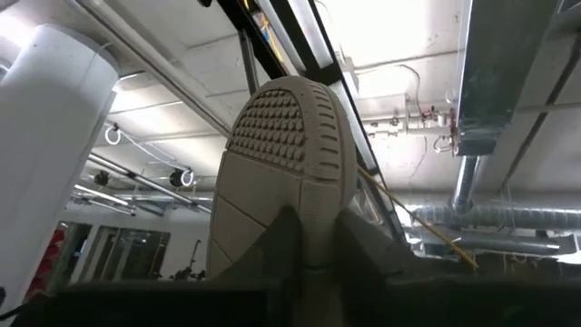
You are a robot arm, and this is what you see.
nearer the camera, the spot at column 165, row 99 or the spot at column 114, row 214 = the spot at column 165, row 99
the spot at column 555, row 51/the spot at column 428, row 97 farther from lens = the spot at column 428, row 97
the spot at column 182, row 78–the spot at column 114, row 214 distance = 9.9 ft
distance between the spot at column 49, row 46 and the spot at column 165, row 99 = 2.9 ft
